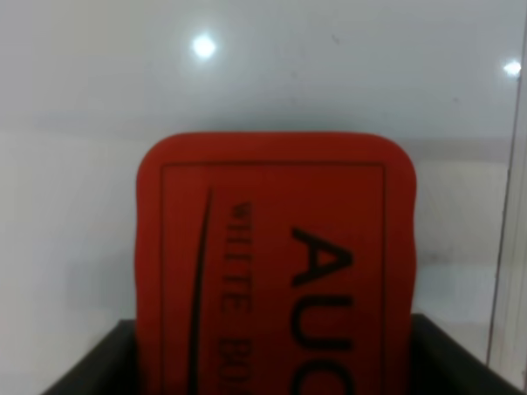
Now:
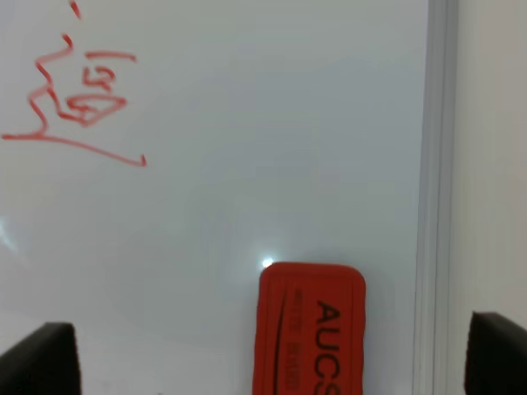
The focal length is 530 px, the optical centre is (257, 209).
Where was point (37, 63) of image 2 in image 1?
out of view
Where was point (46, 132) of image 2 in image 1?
out of view
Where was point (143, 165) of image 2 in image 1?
out of view
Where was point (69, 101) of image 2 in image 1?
out of view
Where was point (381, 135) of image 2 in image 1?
out of view
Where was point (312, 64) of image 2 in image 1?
out of view
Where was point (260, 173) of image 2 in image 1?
out of view
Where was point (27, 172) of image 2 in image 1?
out of view
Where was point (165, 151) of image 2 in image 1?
out of view
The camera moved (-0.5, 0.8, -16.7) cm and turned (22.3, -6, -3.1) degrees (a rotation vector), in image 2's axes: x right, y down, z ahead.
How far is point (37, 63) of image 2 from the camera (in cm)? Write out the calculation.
Same point in image 1: out of view, so can't triangulate
Estimated depth ≈ 33.1 cm
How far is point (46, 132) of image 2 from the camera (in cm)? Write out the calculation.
Same point in image 1: out of view, so can't triangulate
Estimated depth ≈ 32.4 cm
